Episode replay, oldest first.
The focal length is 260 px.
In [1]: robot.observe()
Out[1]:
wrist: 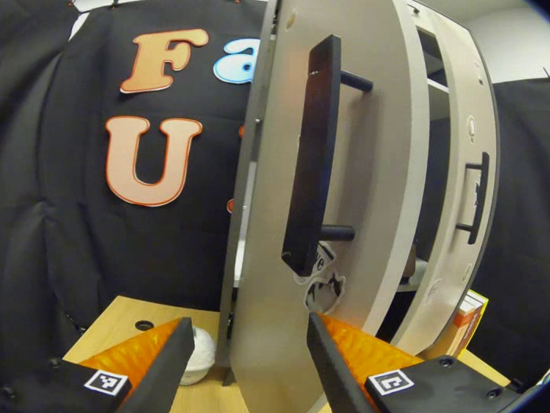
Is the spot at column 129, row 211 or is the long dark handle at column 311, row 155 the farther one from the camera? That would be the spot at column 129, row 211.
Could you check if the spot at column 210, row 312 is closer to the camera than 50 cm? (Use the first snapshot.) no
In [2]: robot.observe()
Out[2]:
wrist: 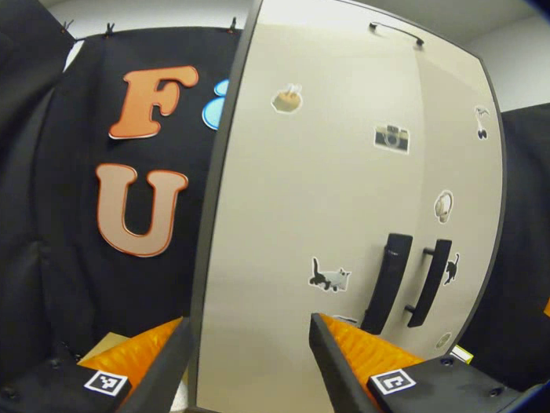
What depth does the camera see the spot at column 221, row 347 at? Roughly 30.3 cm.
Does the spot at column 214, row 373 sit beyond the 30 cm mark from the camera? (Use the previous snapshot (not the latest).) yes
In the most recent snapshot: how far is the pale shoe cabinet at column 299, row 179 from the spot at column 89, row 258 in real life About 81.3 cm.
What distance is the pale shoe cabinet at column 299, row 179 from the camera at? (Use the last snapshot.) I'd say 30.3 cm.
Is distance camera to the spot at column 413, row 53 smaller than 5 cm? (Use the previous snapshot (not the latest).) no
